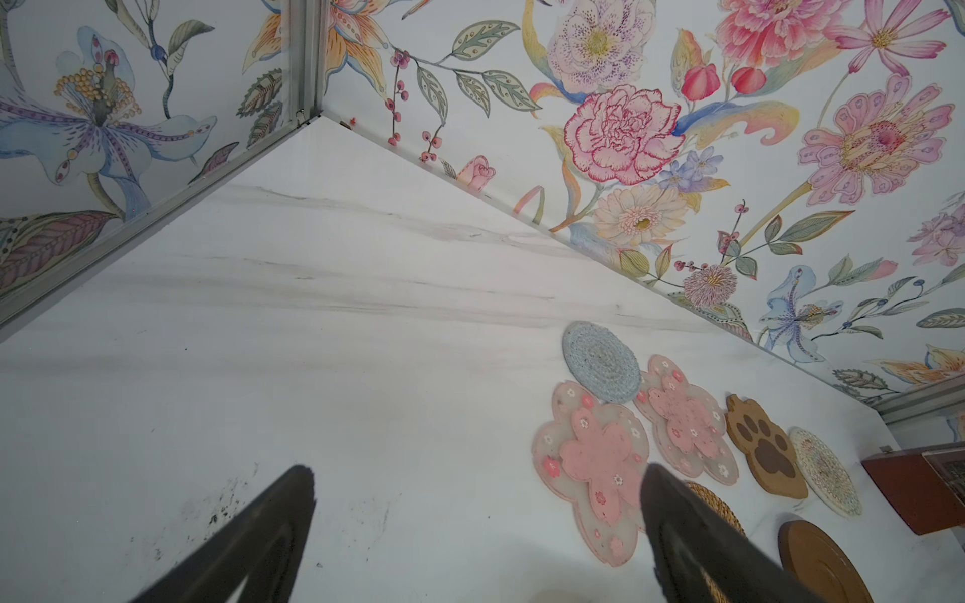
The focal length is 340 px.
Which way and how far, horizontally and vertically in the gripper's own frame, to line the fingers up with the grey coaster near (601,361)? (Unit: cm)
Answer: Shift 15.7cm to the right and 17.0cm down.
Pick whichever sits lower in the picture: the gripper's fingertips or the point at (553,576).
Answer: In the picture, the point at (553,576) appears lower than the gripper's fingertips.
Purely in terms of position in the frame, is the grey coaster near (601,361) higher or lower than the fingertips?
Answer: The grey coaster near (601,361) is higher in the frame.
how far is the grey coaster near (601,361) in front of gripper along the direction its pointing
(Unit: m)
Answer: Around 0.276m forward.
